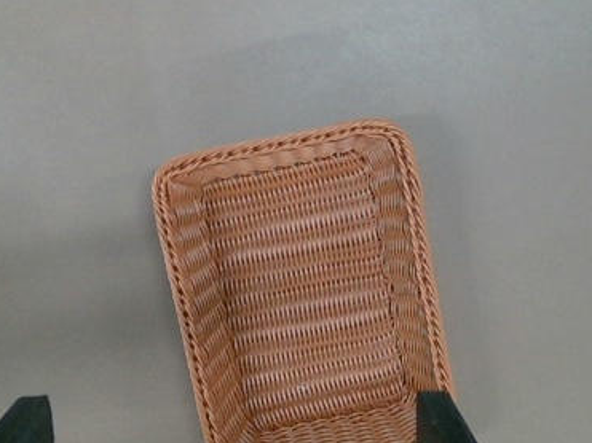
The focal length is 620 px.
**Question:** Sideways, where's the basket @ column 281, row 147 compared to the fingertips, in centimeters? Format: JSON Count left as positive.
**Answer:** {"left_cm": -1.9}

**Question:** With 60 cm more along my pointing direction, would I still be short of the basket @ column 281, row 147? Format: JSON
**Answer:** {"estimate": false}

